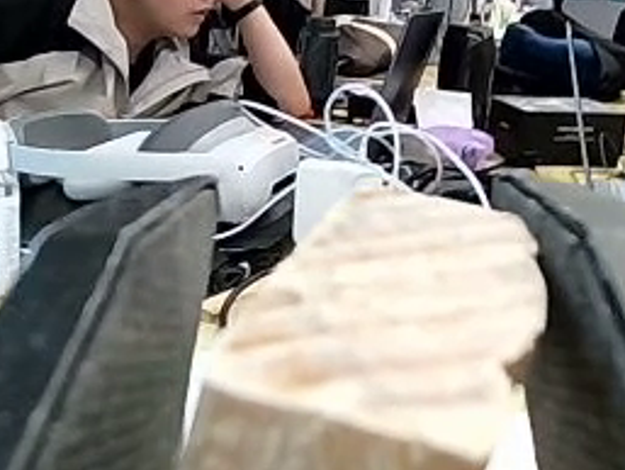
Query: Estimate the camera's range to the spot at 426,247. In cm, please.
Result: 8.1 centimetres
Query: which one is more distant the spot at 404,344 or the spot at 353,210
Result: the spot at 353,210
Query: What's the 3D distance the spot at 409,359 to the spot at 93,412, in cm?
Result: 2.7 centimetres
